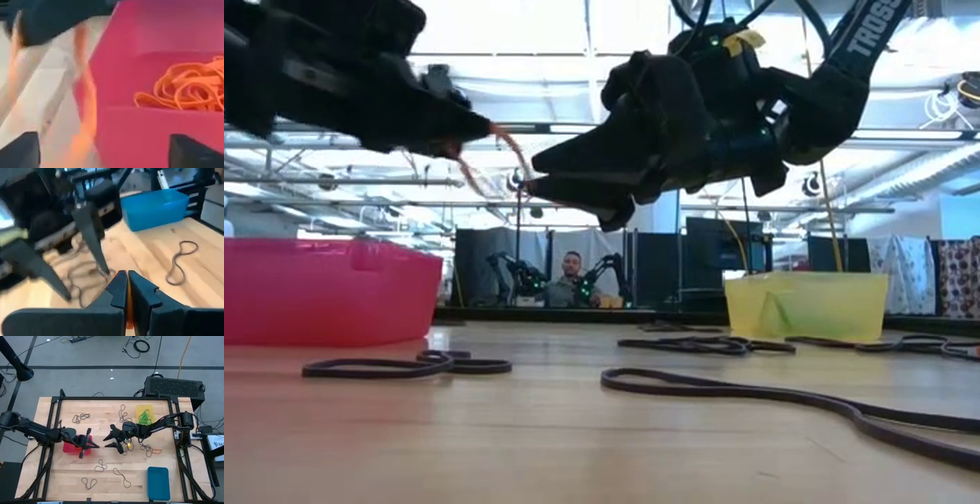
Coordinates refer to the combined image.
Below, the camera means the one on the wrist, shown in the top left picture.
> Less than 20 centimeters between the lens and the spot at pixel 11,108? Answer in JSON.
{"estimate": false}
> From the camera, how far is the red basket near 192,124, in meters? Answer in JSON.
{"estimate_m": 0.211}
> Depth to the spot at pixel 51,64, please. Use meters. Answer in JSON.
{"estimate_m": 0.402}
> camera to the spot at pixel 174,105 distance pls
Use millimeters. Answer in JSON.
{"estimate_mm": 286}
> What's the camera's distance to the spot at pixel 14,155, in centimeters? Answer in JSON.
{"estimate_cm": 8.6}
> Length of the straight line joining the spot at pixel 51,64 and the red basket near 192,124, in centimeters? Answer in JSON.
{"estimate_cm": 22.7}
